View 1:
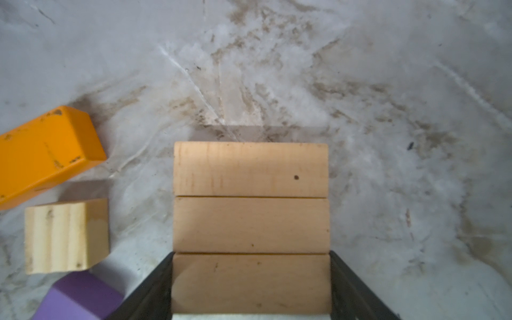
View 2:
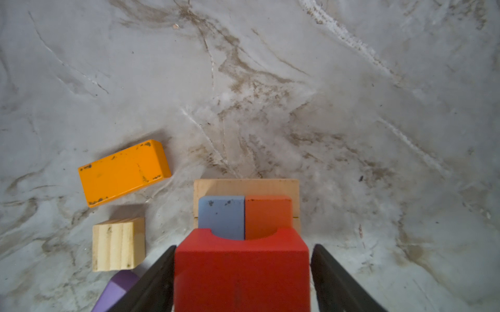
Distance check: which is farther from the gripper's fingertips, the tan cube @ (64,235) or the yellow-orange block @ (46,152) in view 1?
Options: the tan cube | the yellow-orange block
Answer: the yellow-orange block
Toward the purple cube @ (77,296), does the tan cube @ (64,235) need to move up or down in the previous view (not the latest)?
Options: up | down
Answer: down
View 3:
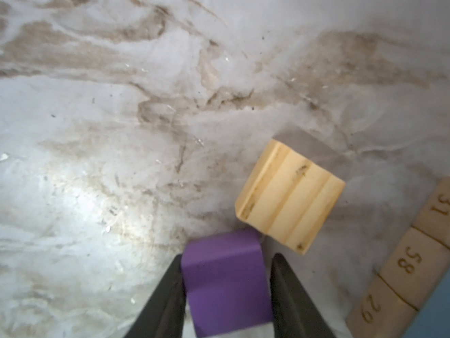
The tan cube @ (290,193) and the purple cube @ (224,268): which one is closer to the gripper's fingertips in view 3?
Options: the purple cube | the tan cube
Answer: the purple cube
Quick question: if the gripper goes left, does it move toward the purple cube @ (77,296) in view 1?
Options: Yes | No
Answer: Yes
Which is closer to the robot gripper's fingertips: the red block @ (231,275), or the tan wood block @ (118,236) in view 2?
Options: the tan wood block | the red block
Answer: the red block
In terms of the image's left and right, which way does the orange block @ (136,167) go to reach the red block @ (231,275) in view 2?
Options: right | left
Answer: right
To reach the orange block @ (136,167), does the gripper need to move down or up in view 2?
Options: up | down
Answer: up
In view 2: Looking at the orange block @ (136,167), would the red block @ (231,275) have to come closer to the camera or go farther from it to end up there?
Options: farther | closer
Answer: farther
